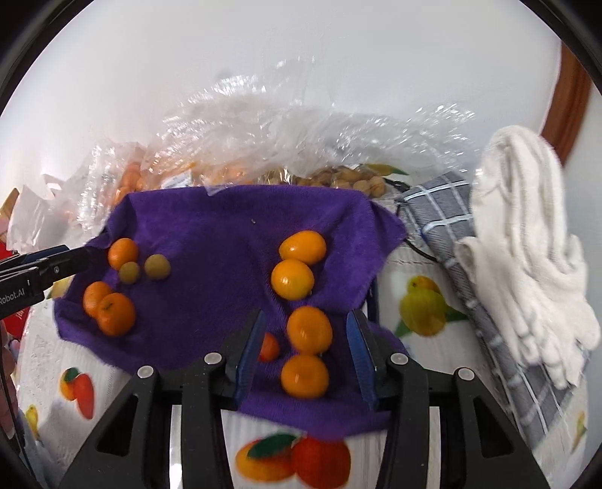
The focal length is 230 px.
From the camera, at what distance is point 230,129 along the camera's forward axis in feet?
0.85

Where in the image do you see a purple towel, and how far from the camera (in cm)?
[211,233], 24.6 cm

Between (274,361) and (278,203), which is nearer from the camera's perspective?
(274,361)

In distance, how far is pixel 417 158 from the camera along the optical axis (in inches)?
8.58

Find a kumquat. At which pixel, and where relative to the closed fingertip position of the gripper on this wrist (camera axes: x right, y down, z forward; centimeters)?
[309,330], offset (0.1, 1.4, 2.4)

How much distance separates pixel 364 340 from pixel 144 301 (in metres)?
0.22

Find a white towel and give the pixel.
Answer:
[527,233]

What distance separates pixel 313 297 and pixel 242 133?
0.22 metres

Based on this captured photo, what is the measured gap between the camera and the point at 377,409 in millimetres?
64

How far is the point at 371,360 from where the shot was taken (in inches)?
2.95

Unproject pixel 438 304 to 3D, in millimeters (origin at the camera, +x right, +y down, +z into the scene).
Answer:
(127, 46, 192)

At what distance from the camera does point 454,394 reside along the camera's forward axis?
56mm

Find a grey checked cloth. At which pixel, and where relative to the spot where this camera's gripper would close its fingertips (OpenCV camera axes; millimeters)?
[444, 210], offset (148, -85, 85)

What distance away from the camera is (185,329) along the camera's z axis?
0.585ft

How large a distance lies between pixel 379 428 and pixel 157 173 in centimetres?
38.1

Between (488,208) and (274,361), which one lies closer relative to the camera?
(274,361)

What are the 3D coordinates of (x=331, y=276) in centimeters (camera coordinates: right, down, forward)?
(2.2, 1.8, 20.2)

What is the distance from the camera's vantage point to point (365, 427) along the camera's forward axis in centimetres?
11.9

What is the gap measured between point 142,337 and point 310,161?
0.25 meters

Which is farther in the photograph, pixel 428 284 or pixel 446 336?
pixel 428 284

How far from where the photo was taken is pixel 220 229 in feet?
0.82
